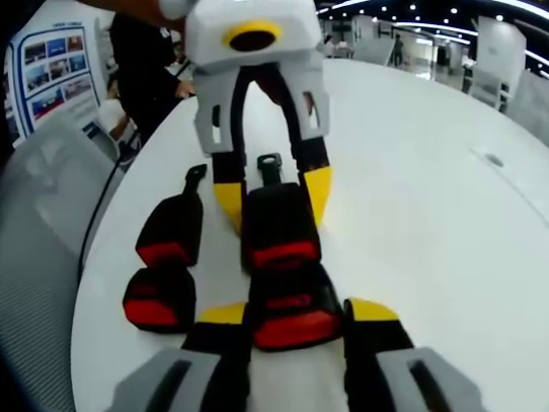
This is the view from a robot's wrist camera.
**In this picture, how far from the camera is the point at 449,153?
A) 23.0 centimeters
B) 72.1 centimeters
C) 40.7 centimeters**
A

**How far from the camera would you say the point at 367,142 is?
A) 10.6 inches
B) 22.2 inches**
A

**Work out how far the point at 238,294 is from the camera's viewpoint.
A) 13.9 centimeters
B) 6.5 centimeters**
A

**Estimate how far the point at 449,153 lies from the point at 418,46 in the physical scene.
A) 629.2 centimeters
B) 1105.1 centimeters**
A

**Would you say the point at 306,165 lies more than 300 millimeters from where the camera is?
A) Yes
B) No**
B

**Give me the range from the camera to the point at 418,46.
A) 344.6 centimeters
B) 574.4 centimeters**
A

